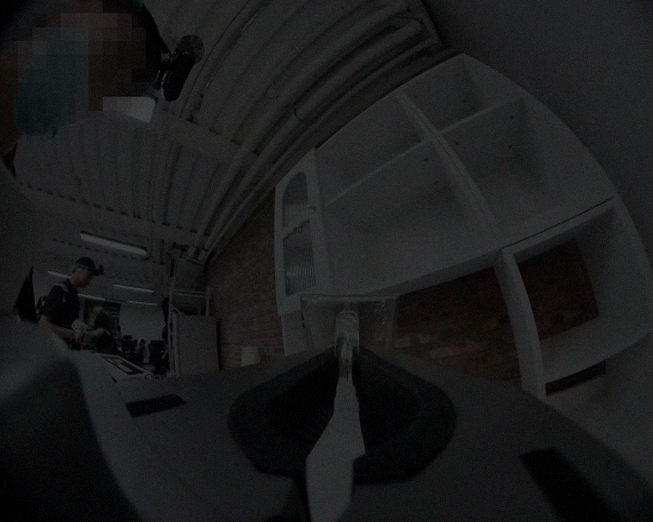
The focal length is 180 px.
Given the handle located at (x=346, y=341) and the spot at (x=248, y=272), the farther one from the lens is the spot at (x=248, y=272).
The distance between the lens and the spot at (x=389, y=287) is 0.42 metres.
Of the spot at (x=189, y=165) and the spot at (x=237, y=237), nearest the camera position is the spot at (x=189, y=165).
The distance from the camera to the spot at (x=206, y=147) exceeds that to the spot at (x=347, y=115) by 0.23 metres.
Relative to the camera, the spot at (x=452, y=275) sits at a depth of 0.42 metres.
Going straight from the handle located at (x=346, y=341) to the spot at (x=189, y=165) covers 2.52 metres.
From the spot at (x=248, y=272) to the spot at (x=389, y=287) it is 1.71 metres.
